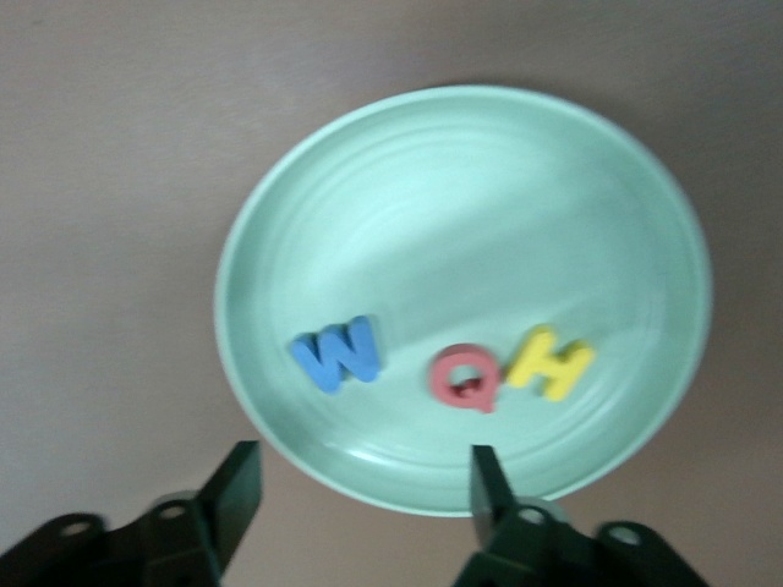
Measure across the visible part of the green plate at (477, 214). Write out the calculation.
Actual span ~ 19.6 cm
Edges: (219, 346), (704, 252)
Span in the image = sqrt((704 - 219)**2 + (346 - 252)**2) = 494 px
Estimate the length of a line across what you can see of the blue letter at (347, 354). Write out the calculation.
Actual span ~ 3.6 cm
Edges: (304, 369), (374, 345)
Span in the image = sqrt((374 - 304)**2 + (369 - 345)**2) = 74 px
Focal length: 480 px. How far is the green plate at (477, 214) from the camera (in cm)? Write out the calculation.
Distance = focal length * actual span / span in the image = 480 * 19.6 / 494 = 19.0 cm
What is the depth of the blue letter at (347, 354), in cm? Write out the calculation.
Distance = focal length * actual span / span in the image = 480 * 3.6 / 74 = 23.4 cm
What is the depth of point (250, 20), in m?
0.174
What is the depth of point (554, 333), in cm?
21.1
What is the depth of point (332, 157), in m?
0.182
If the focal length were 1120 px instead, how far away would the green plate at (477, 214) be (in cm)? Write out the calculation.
Distance = focal length * actual span / span in the image = 1120 * 19.6 / 494 = 44.4 cm
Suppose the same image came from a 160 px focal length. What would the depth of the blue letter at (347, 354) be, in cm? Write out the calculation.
Distance = focal length * actual span / span in the image = 160 * 3.6 / 74 = 7.8 cm
